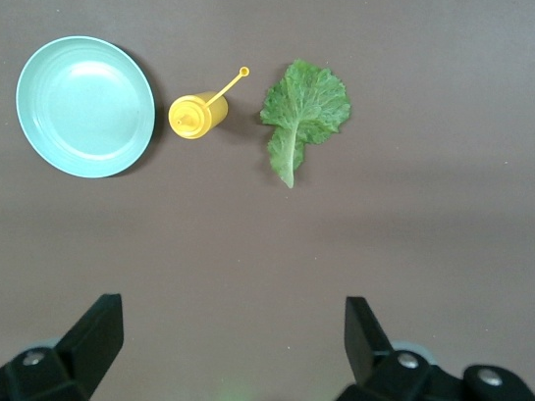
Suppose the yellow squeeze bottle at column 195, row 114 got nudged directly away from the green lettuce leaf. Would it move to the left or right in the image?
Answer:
Left
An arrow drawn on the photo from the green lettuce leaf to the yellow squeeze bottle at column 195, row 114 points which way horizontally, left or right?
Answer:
Left
